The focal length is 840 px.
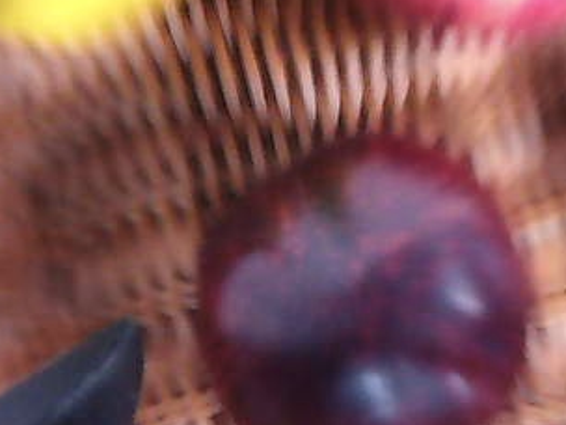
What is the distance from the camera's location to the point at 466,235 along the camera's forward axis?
0.134 metres

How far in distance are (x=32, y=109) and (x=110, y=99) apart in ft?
0.055

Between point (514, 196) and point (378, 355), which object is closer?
point (378, 355)

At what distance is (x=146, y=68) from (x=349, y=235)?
83 mm

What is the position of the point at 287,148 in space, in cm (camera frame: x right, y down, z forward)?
(0.1, -1.5, 19.5)

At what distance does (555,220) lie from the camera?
192 millimetres

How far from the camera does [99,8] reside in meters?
0.142

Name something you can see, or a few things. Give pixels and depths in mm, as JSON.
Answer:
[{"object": "plum", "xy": [363, 310], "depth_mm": 133}]

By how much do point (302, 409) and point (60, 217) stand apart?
0.083 meters

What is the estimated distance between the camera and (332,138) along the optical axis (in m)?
0.194

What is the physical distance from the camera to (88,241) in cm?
19.7

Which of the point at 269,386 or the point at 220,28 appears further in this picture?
the point at 220,28

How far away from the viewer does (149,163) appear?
0.645 feet

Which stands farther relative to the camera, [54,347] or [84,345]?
[54,347]

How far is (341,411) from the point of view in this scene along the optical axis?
0.454 ft

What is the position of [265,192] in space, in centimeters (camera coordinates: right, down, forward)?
(-0.3, -0.4, 15.2)

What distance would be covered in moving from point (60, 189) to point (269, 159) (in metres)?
0.046

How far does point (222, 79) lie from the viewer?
0.196m
